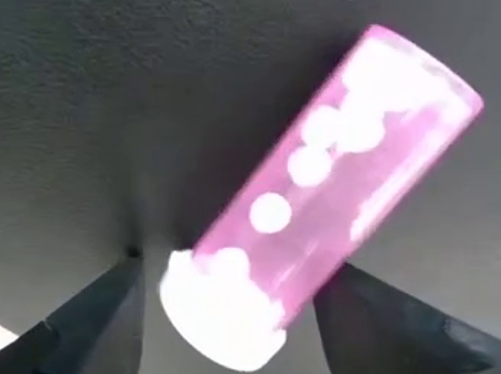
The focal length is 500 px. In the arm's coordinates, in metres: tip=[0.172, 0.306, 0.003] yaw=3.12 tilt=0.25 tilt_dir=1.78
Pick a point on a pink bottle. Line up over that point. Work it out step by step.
Pink bottle: at (320, 195)
Going straight down, the gripper lands at: (243, 284)
Gap right in the image ≈ 0.008 m
Gap up in the image ≈ 0.033 m
Image right, in the arm's axes = (cos(yaw), sin(yaw)) = (cos(3.12), sin(3.12)) = (-1.000, 0.022)
Image up, in the arm's axes = (-sin(yaw), cos(yaw)) = (-0.022, -1.000)
Move = gap right · image right + gap up · image up = 0.008 · (-1.000, 0.022) + 0.033 · (-0.022, -1.000) = (-0.009, -0.033) m
New position = tip + move = (0.172, 0.306) + (-0.009, -0.033) = (0.163, 0.273) m
Distance to move = √((-0.009)² + (-0.033)²) = 0.034 m
Lined up to begin with (within 0.02 m)? 0.034 ≥ 0.02, so no
